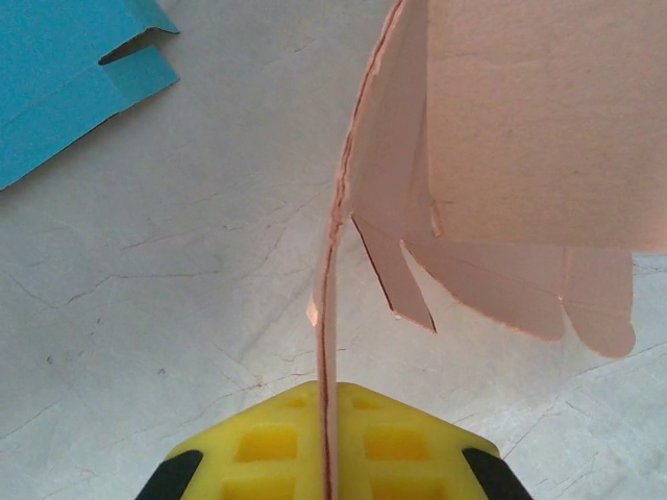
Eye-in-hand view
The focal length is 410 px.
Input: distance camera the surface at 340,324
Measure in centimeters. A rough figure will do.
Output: 23 cm.
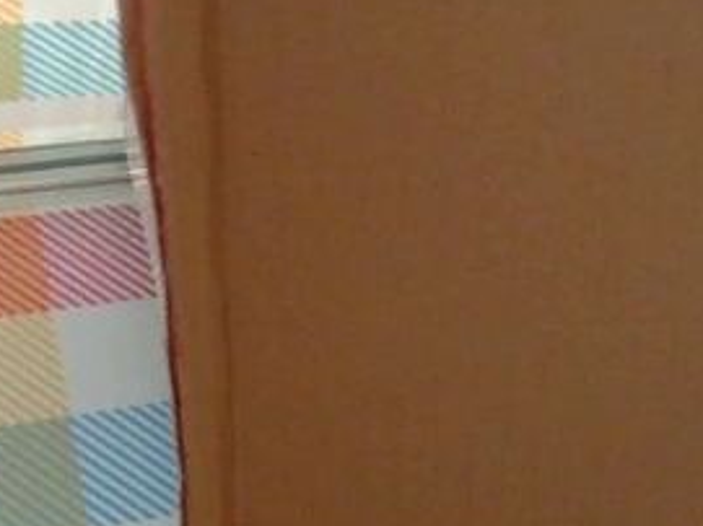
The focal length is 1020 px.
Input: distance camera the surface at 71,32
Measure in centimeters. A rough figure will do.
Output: 68 cm.
